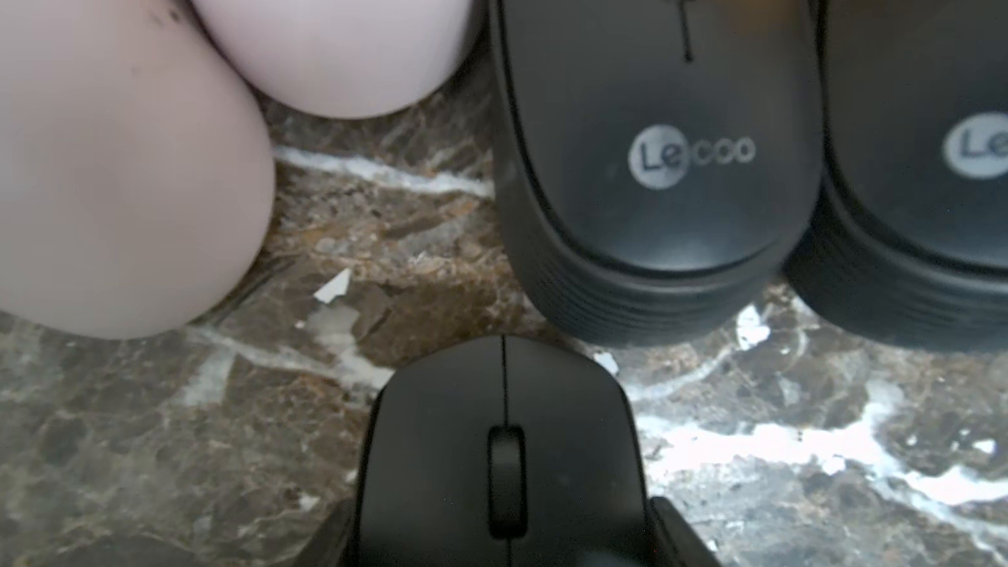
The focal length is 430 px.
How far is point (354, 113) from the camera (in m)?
0.085
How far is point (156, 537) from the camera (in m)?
0.094
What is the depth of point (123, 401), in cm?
9.2
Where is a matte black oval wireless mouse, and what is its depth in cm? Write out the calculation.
Position in the image: (502, 543)
Endpoints: (359, 501), (645, 501)
Apparent size = 645 − 359 = 286 px
True size ≈ 5.4 cm
Distance = focal length × true size ÷ apparent size = 430 × 5.4 ÷ 286 = 8.1 cm
